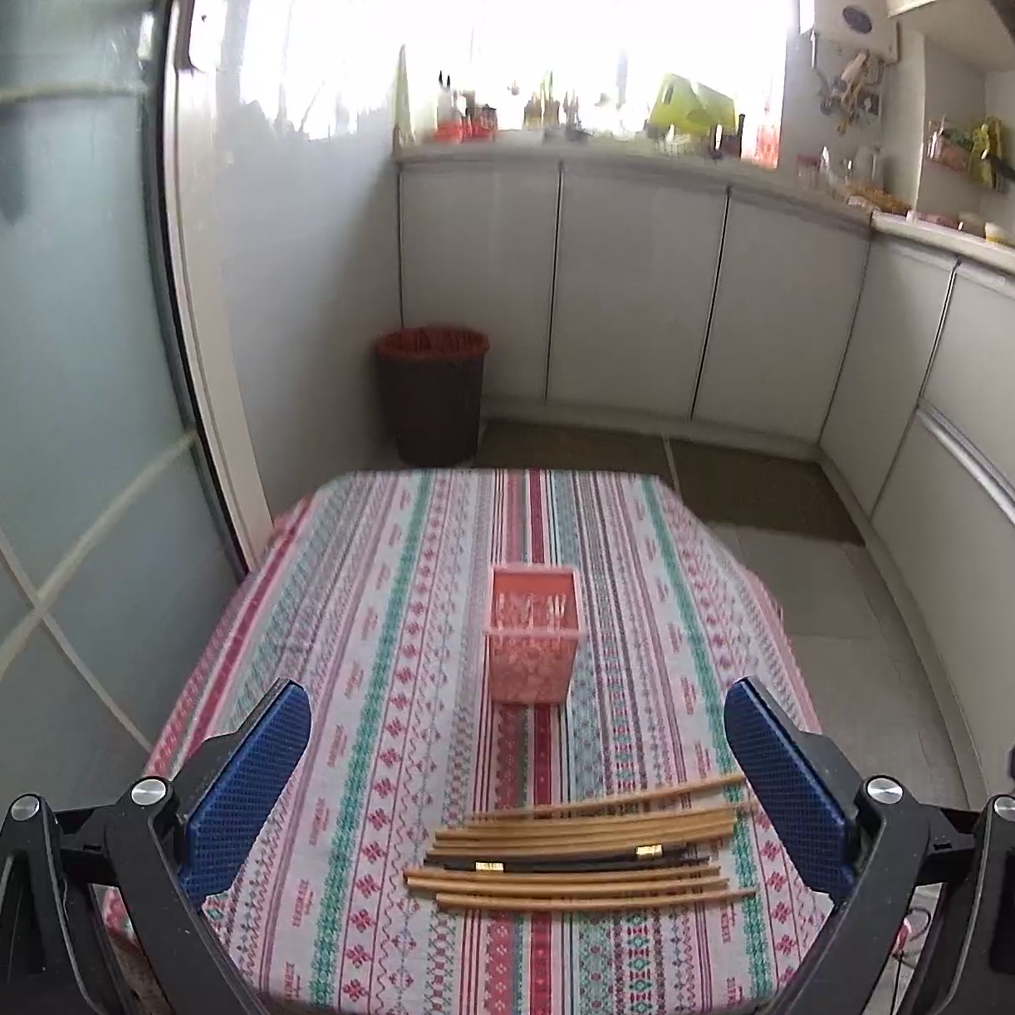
The breadth of the pink lattice utensil holder is about 7.2 centimetres.
The true length of the pink lattice utensil holder, not its pixel size, is 12.0 centimetres.
The chopstick seen at (458, 901) appears at a camera distance of 29.4 centimetres.
